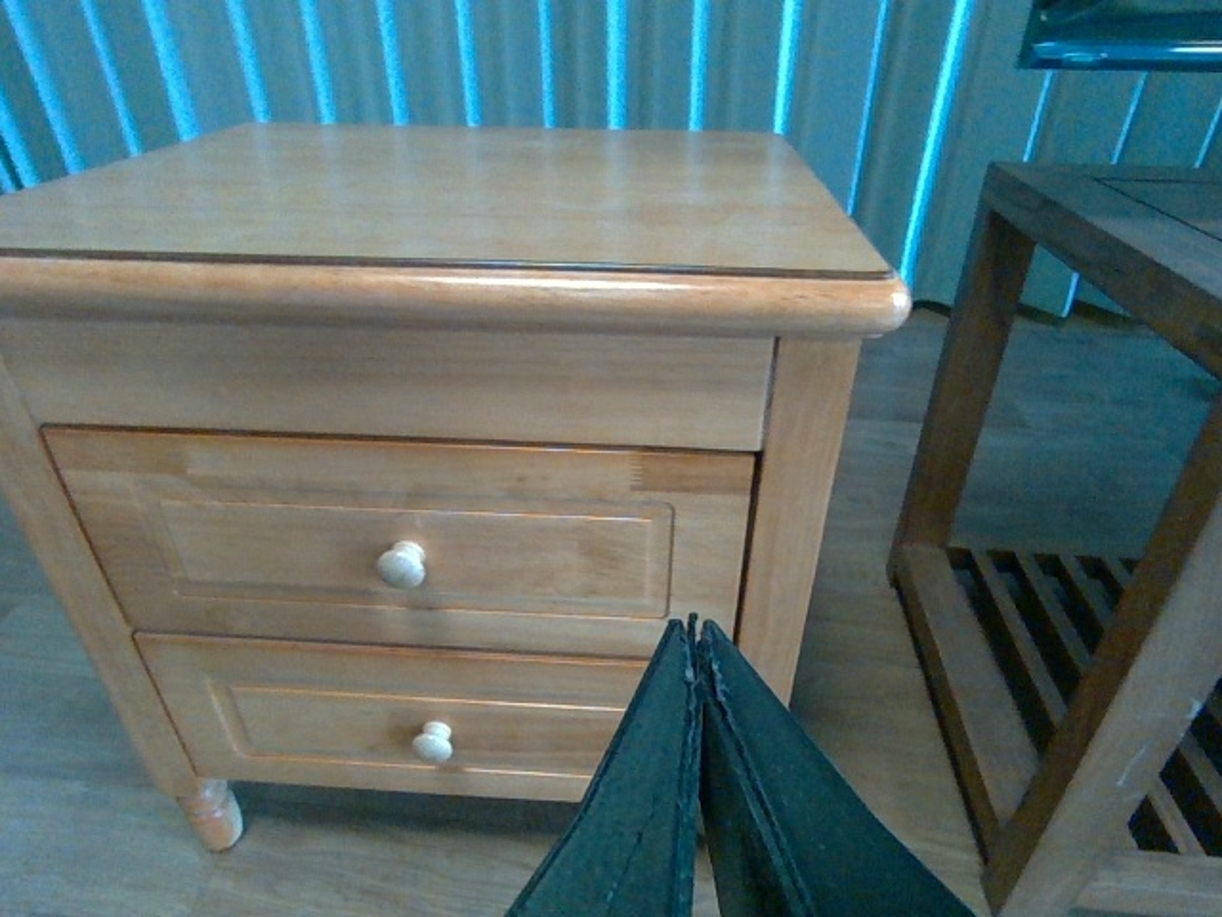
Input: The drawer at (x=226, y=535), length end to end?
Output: 14.5 inches
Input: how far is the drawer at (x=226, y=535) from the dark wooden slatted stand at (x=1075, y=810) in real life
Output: 21.9 inches
